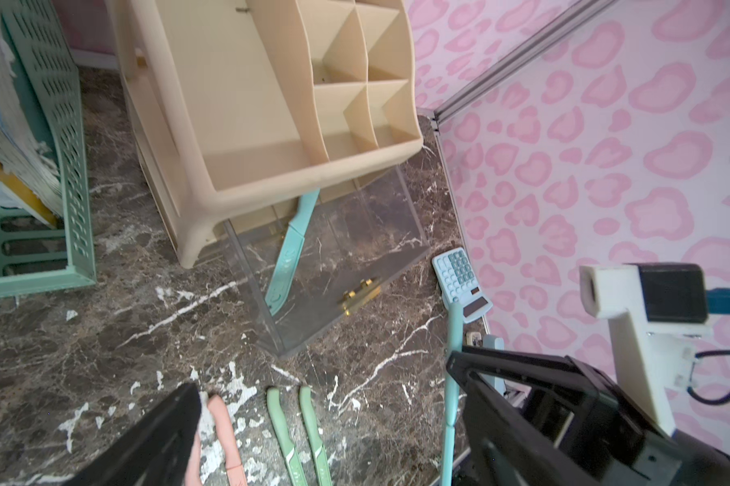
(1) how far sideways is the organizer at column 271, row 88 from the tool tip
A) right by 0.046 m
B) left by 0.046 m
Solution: B) left by 0.046 m
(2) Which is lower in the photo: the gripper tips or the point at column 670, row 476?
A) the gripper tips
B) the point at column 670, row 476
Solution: B) the point at column 670, row 476
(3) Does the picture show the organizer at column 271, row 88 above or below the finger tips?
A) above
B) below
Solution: A) above
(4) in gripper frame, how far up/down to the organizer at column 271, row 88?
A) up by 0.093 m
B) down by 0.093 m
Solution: A) up by 0.093 m
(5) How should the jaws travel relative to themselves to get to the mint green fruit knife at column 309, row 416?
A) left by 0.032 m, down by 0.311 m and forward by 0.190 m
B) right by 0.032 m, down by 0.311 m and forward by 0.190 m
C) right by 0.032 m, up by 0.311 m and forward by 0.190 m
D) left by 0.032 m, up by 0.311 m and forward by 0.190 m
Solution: A) left by 0.032 m, down by 0.311 m and forward by 0.190 m
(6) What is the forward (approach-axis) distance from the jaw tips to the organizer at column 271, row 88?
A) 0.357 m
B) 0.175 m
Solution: B) 0.175 m
